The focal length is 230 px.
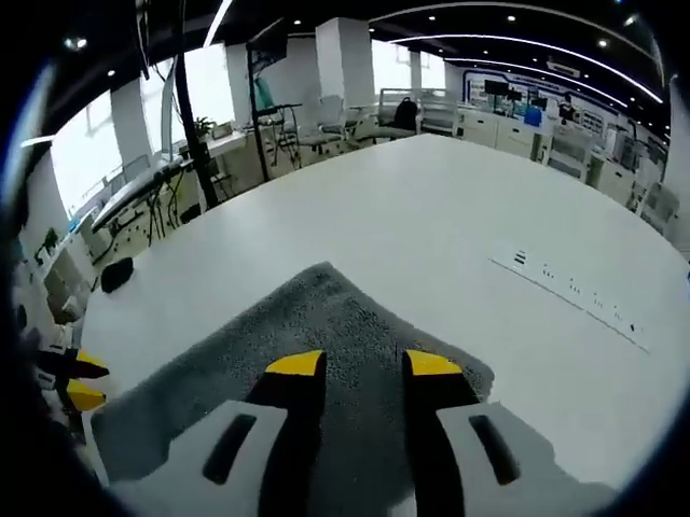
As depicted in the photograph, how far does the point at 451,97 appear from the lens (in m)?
1.945

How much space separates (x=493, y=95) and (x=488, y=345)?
19.805 ft

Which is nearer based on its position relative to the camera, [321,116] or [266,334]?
[266,334]

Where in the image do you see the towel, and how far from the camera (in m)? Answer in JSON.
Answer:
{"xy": [313, 307], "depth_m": 0.192}

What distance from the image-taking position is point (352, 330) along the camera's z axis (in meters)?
0.172

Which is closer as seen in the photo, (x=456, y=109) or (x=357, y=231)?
(x=357, y=231)

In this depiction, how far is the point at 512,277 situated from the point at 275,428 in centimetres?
24.2

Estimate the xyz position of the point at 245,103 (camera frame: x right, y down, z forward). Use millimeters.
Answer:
(-2063, -2720, 3193)

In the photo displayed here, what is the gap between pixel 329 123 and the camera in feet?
9.194

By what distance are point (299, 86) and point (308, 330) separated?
496.9 centimetres

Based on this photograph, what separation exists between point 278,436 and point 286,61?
5120 millimetres

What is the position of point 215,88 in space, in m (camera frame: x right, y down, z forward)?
(-2.518, -2.882, 2.670)

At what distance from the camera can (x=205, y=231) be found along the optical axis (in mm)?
331

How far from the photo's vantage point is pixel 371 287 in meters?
0.211

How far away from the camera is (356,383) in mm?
136

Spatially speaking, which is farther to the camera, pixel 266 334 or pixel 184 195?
pixel 184 195

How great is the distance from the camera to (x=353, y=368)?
5.72 inches

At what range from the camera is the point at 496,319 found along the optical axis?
0.165 meters
